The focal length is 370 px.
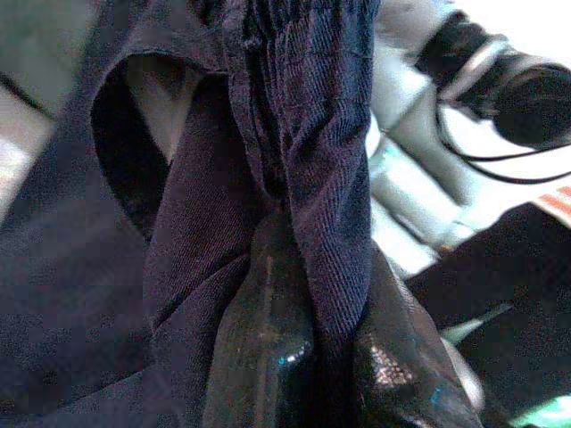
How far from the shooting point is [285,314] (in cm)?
5.7

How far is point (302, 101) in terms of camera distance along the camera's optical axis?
0.069 meters

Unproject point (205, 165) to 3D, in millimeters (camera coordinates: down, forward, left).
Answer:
(-14, 102, 23)

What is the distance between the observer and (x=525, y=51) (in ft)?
0.902

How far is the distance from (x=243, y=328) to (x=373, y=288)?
2.3cm

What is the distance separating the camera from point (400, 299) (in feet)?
0.197

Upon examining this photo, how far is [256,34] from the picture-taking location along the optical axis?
79 mm

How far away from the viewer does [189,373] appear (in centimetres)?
7.8

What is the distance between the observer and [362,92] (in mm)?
68

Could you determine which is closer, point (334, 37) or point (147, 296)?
point (334, 37)

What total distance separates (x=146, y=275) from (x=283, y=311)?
6.0cm

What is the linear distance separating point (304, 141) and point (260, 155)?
0.078 feet

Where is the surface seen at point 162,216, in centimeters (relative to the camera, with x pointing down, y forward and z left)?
(0.1, 10.4, 3.6)

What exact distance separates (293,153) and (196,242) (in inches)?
1.61

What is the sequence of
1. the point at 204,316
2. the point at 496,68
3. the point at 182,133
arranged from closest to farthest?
the point at 204,316 < the point at 182,133 < the point at 496,68

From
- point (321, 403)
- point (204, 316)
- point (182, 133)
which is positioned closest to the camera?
point (321, 403)

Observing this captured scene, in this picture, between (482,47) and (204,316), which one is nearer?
(204,316)

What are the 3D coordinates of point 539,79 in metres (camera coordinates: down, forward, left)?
(-0.099, 0.261, -0.185)

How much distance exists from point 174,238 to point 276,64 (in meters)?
0.053

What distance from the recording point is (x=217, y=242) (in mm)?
92

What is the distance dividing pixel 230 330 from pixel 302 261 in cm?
1.7

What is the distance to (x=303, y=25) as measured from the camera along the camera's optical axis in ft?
0.236

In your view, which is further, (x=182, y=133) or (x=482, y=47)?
(x=482, y=47)
